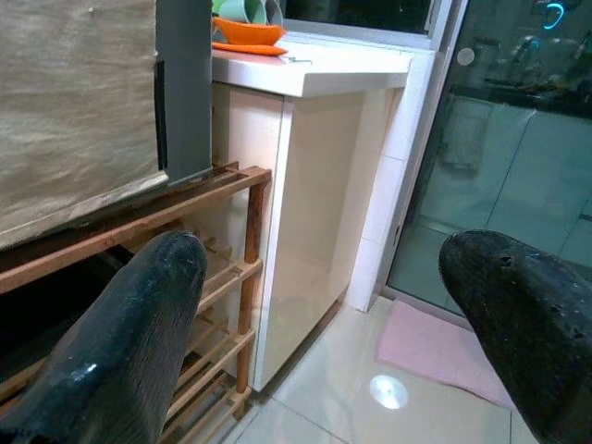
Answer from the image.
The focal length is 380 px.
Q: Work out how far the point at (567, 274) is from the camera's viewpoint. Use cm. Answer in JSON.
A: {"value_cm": 6.9}
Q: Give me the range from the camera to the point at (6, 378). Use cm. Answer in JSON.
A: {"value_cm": 40.8}
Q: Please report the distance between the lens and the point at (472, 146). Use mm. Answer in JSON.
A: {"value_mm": 1112}
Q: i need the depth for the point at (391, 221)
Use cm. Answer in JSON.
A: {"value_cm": 112.5}
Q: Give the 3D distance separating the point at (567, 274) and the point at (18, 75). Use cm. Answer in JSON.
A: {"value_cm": 36.3}
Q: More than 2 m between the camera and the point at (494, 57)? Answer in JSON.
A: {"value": false}
